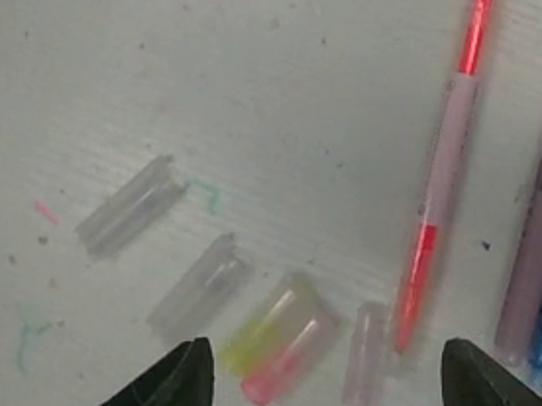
[INFO] estimated 3D distance, pixel x=203, y=273 to pixel x=381, y=279: 2.5 in.
[INFO] pixel x=527, y=57 distance to camera: 9.1 in.
[INFO] direct distance pixel x=193, y=332–pixel x=411, y=242: 3.3 in.
[INFO] depth reading for pixel x=411, y=242: 9.9 in.
[INFO] camera range to pixel x=370, y=206: 10.0 in.
[INFO] distance pixel x=342, y=338 to pixel x=527, y=57: 4.3 in.
[INFO] range to pixel x=342, y=338: 10.3 in.
